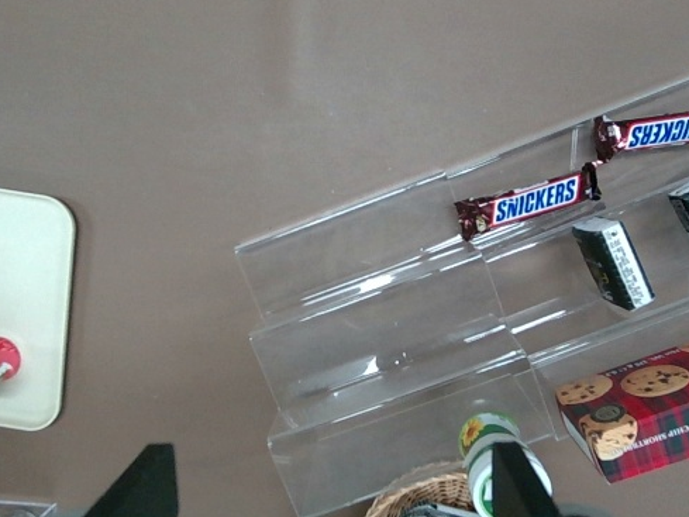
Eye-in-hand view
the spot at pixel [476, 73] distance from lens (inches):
21.8
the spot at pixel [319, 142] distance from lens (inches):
22.5
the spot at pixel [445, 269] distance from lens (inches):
20.0
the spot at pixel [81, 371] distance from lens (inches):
24.4
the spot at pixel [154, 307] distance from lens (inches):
23.9
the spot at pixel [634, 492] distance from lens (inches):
23.6
